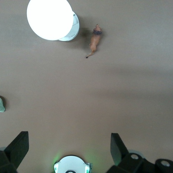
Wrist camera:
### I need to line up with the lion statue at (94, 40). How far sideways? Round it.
right by 7 centimetres

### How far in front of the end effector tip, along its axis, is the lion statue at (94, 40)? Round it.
38 centimetres

